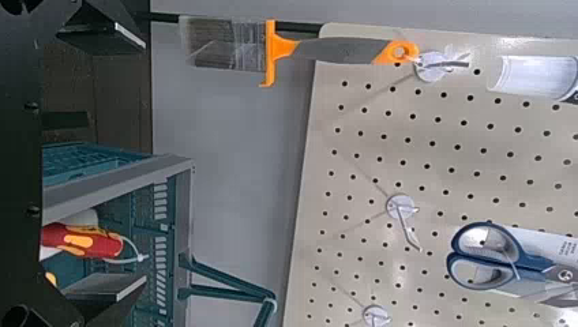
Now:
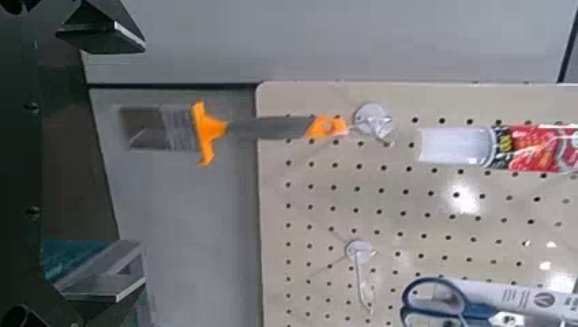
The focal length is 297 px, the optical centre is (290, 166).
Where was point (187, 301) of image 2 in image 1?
[210, 253]
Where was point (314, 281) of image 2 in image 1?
[348, 236]
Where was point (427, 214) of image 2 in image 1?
[476, 173]
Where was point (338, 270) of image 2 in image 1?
[376, 226]
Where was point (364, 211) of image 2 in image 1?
[411, 165]
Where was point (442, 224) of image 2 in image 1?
[491, 185]
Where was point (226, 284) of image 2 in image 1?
[254, 237]
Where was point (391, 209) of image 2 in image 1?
[440, 164]
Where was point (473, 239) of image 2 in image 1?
[522, 204]
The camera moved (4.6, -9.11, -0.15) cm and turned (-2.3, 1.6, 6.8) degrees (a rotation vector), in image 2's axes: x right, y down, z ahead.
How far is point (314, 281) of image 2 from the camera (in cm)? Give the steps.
Same point in image 1: (348, 236)
Lens distortion: small
With the camera's turn undone = (348, 236) rotated by (2.3, -1.6, -6.8) degrees = (346, 216)
Disparity in y = 216 - 281 = -65 px
Pixels from centre = 216 - 166 = 50 px
Depth = (focal length * move down - pixels from centre * move ahead) / disparity = (297 * (-9.11) - 50 * (-0.15)) / (-65) = (-2705.67 - (-7.5)) / (-65) = -2698.17 / (-65) = 41.5 cm
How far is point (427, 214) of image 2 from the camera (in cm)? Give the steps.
Same point in image 1: (476, 173)
Lens distortion: small
With the camera's turn undone = (476, 173) rotated by (2.3, -1.6, -6.8) degrees = (464, 140)
Disparity in y = 140 - 214 = -74 px
Pixels from centre = 140 - 166 = -26 px
Depth = (focal length * move down - pixels from centre * move ahead) / disparity = (297 * (-9.11) - (-26) * (-0.15)) / (-74) = (-2705.67 - 3.9) / (-74) = -2709.57 / (-74) = 36.6 cm
